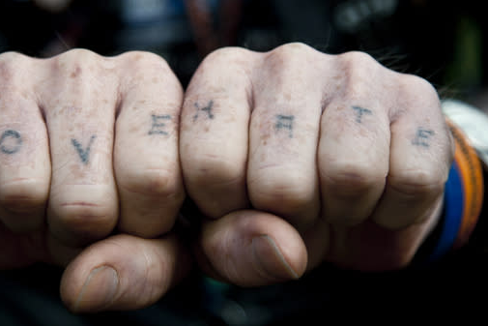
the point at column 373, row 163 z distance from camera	145 millimeters
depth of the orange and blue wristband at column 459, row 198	197 millimeters
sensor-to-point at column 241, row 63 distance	171 millimeters
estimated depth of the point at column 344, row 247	186 millimeters
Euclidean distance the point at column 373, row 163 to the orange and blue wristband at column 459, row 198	74 millimeters
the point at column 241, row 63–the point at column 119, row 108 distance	41 millimeters
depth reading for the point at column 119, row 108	166 millimeters
